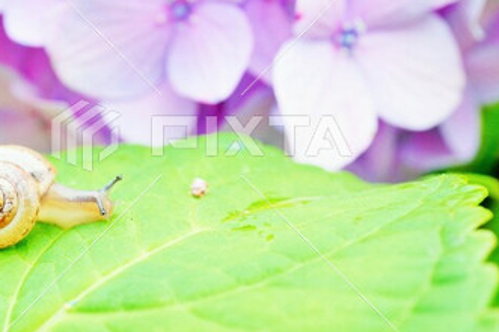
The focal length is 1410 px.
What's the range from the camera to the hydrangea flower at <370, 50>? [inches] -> Looks like 9.5 in.
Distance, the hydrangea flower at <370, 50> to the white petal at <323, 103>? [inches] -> The distance is about 0.6 in.
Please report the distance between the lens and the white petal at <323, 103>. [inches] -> About 9.3 in.
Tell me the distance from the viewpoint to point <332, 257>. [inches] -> Roughly 7.7 in from the viewpoint.
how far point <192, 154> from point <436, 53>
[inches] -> Just about 1.9 in.
